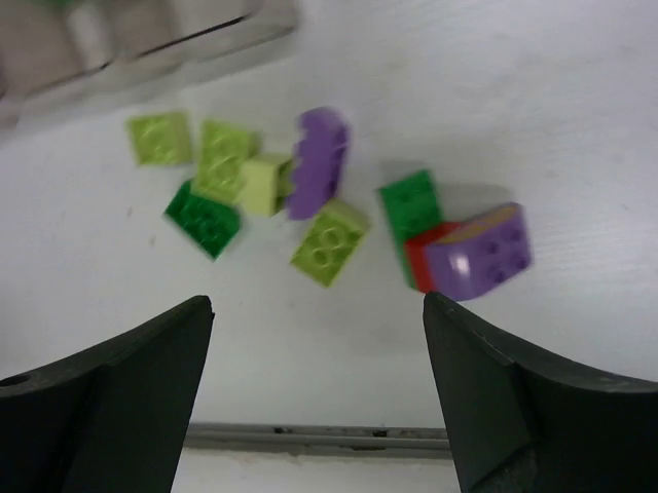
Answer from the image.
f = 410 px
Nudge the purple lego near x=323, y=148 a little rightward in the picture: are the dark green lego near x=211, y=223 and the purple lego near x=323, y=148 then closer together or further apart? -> further apart
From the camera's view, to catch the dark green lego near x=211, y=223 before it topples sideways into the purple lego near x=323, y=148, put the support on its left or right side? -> right
